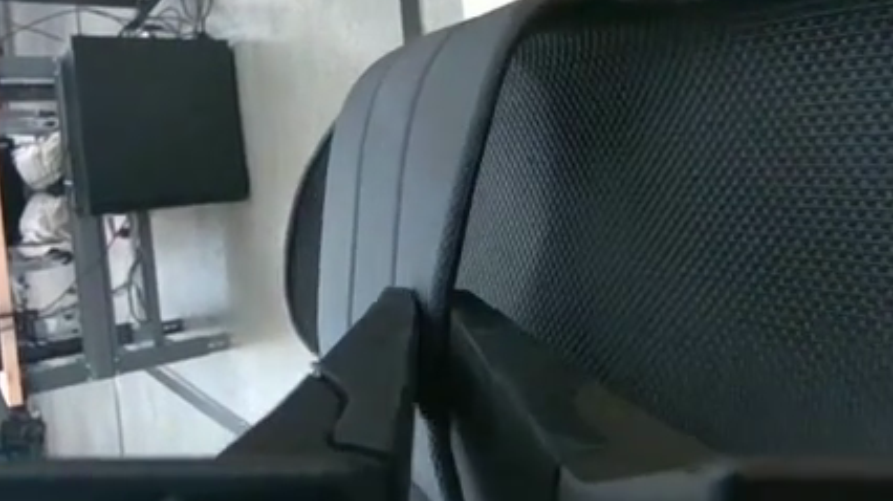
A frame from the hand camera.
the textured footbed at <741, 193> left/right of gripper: right
